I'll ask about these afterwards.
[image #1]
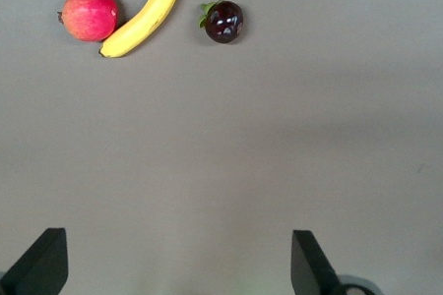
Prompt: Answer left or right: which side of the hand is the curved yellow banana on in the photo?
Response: left

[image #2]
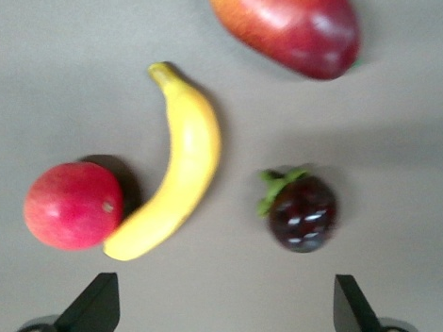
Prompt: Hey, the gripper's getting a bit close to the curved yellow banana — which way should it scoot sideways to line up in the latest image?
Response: left

